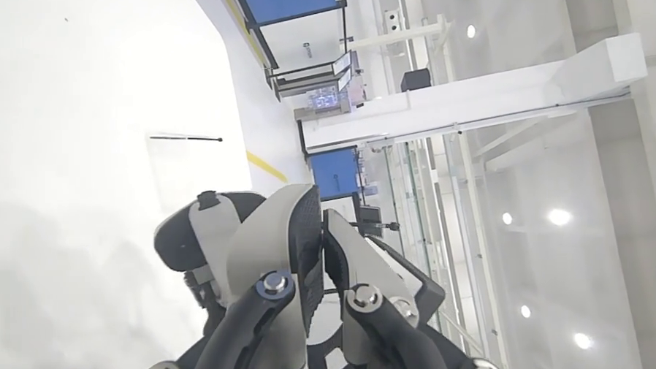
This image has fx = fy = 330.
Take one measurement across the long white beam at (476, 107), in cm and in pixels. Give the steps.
Actual size ≈ 44.1 cm
Edge pixels: (469, 79), (481, 126)
Size in the image = √((481 - 469)² + (126 - 79)²) = 49 px
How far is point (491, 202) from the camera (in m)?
4.182
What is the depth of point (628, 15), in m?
2.091
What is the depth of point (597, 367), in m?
2.964
